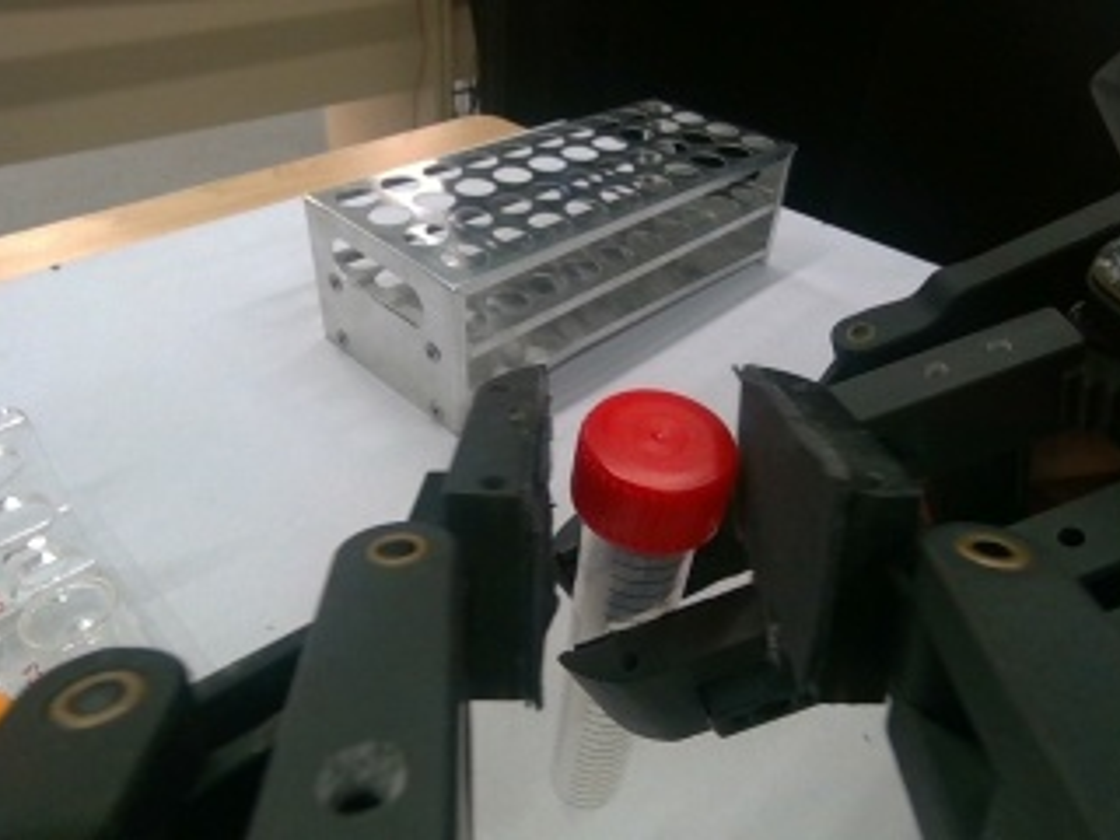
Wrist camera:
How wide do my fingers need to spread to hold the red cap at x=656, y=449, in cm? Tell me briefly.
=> Approximately 2.0 centimeters.
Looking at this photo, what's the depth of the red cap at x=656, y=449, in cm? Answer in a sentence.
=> I'd say 9.9 centimeters.
